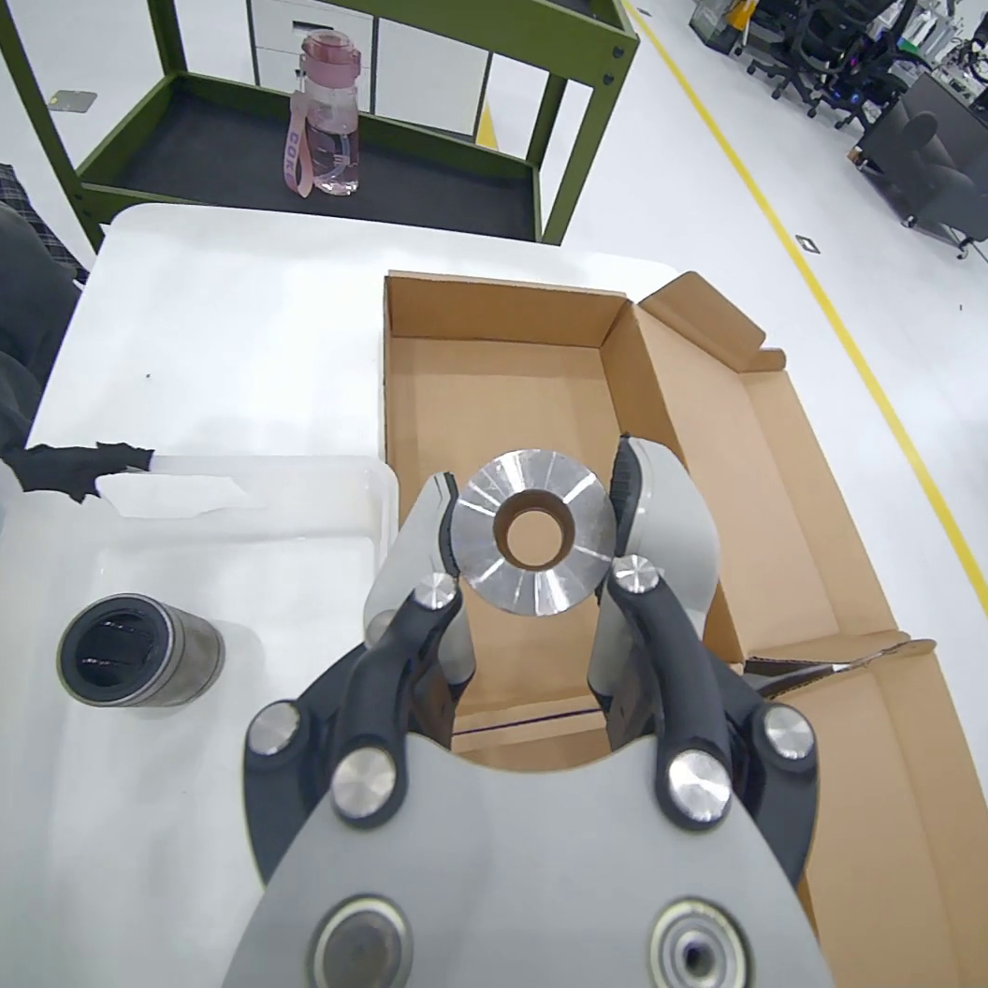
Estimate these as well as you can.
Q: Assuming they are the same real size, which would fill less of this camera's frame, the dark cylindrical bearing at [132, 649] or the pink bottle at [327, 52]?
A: the pink bottle
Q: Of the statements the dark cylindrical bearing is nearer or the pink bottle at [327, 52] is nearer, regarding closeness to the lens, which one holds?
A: the dark cylindrical bearing is nearer
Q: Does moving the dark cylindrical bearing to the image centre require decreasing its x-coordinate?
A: no
